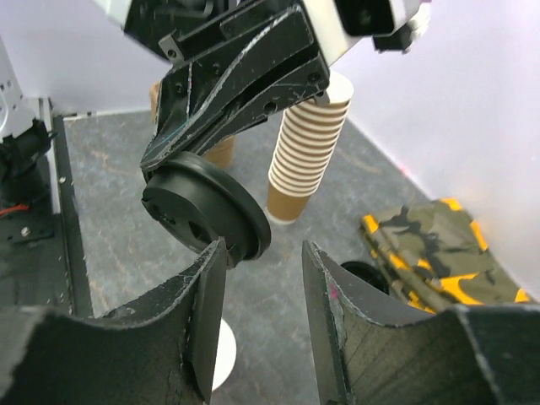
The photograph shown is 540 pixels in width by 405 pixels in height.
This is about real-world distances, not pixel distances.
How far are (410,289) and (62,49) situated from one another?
0.833m

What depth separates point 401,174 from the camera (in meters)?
0.803

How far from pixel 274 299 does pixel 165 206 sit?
35.9 cm

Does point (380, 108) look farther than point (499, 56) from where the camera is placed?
Yes

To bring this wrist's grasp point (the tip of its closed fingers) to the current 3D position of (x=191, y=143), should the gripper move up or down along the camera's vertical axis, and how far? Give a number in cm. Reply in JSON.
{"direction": "up", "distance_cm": 5.4}

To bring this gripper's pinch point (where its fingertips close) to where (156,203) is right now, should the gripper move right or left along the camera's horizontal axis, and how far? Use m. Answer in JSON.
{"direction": "left", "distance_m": 0.063}

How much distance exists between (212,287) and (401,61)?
82.6cm

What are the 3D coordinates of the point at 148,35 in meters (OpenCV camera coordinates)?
(-0.102, -0.143, 0.277)

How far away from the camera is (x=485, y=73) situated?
2.026 ft

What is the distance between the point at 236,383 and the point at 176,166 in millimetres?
349

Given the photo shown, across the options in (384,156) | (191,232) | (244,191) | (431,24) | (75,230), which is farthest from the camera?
(384,156)

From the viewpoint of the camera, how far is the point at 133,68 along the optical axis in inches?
30.79

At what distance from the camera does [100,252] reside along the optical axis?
50.5 cm

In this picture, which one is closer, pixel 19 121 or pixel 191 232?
pixel 191 232

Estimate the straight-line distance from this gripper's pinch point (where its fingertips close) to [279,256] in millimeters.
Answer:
423

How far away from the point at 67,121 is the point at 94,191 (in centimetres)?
23.1

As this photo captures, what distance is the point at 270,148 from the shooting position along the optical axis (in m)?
0.775

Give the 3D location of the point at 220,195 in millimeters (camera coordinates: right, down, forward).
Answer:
(-24, -4, 167)

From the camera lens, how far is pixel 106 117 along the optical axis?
0.737 m

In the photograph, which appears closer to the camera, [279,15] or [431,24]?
[279,15]

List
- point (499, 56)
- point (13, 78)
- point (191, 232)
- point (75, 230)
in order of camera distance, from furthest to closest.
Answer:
1. point (499, 56)
2. point (75, 230)
3. point (13, 78)
4. point (191, 232)

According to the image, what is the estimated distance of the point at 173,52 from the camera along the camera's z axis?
219 millimetres

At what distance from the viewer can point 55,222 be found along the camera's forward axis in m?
0.523

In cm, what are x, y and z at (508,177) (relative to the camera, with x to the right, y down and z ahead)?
(45.4, -4.8, 61.7)

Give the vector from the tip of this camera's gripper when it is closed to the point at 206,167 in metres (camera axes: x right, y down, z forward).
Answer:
(-0.029, -0.039, 0.017)

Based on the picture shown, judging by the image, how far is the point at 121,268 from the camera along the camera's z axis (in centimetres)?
49.3

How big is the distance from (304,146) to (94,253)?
0.356 m
